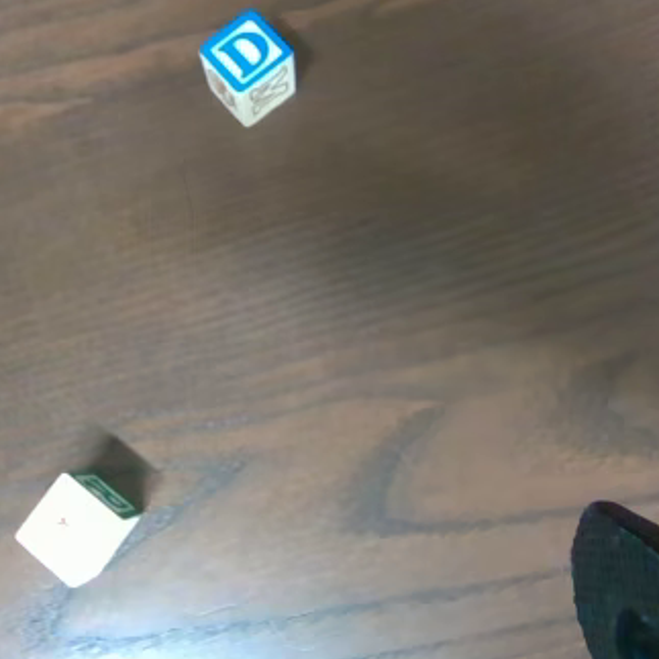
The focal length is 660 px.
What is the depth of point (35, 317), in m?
0.29
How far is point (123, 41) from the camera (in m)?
0.32
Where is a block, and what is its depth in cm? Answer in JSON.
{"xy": [245, 56], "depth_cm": 27.6}
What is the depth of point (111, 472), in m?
0.28
